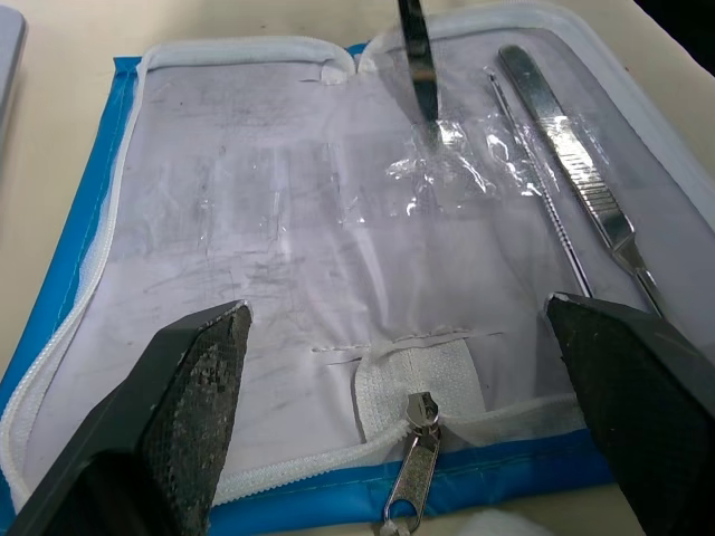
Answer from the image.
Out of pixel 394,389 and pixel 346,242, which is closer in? Pixel 394,389
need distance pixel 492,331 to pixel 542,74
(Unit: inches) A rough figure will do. 4 in
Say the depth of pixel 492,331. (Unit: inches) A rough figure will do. 4 in
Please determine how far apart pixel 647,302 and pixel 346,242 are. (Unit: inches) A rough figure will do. 3 in
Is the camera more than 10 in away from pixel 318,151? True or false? False
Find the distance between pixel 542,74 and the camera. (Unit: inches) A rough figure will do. 6 in
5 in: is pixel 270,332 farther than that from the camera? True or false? False
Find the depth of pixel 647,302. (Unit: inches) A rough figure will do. 4 in
